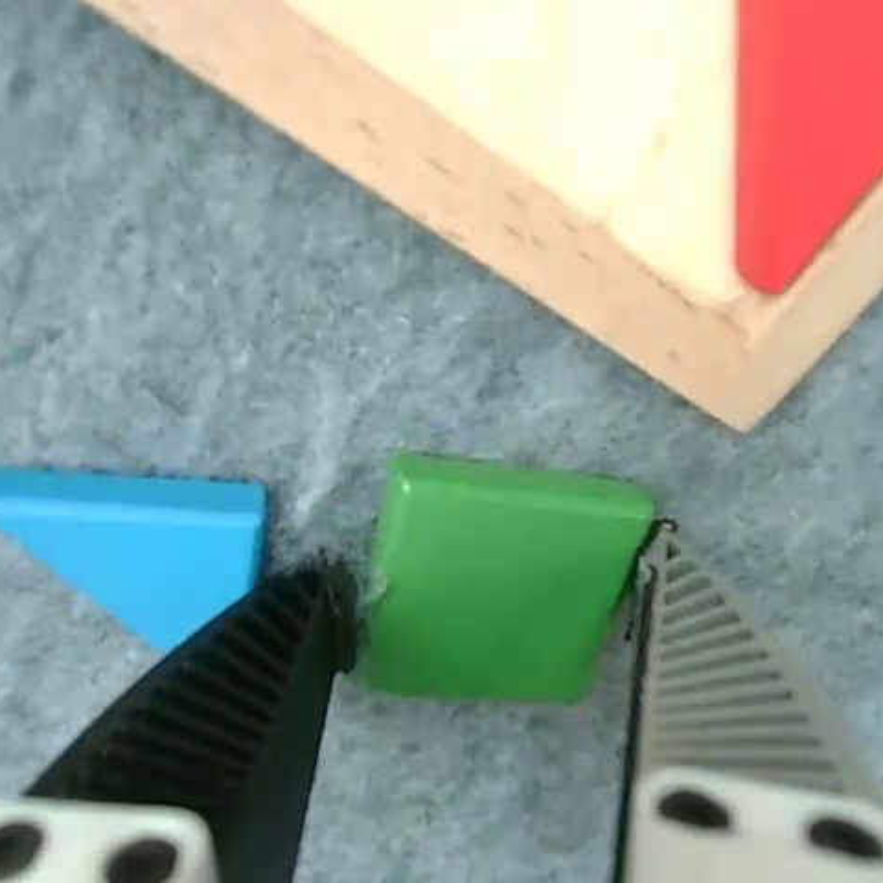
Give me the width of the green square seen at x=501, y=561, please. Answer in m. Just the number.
0.035
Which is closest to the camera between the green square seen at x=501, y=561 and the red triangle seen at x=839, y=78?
red triangle
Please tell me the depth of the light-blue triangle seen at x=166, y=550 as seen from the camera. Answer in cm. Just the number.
10.2
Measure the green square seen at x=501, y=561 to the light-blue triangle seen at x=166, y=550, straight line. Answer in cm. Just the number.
4.3
